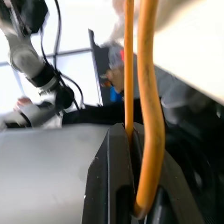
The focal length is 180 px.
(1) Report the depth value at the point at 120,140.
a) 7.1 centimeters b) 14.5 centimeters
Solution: a) 7.1 centimeters
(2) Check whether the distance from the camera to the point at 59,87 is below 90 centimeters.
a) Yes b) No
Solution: a) Yes
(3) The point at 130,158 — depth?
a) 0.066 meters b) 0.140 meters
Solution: a) 0.066 meters
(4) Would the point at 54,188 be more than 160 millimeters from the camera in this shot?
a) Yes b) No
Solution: a) Yes
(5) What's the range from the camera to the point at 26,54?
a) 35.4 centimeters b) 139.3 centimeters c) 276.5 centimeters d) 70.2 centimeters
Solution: a) 35.4 centimeters
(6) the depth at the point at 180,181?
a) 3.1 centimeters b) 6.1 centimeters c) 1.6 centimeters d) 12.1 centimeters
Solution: b) 6.1 centimeters
